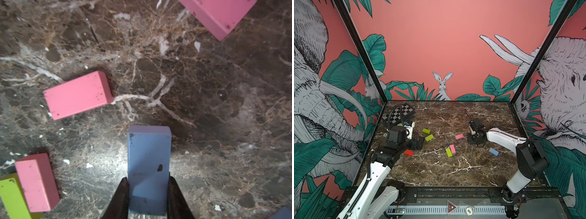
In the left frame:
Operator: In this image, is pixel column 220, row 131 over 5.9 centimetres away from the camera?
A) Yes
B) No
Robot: A)
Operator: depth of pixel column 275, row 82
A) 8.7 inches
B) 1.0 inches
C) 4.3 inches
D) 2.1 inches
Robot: C)
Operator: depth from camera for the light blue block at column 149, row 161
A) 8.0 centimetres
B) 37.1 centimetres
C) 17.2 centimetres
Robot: A)
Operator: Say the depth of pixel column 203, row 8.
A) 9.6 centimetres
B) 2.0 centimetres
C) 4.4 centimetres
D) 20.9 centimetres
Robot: A)
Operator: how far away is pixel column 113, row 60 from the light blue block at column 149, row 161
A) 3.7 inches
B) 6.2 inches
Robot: A)
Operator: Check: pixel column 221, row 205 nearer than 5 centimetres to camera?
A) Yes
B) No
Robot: B)
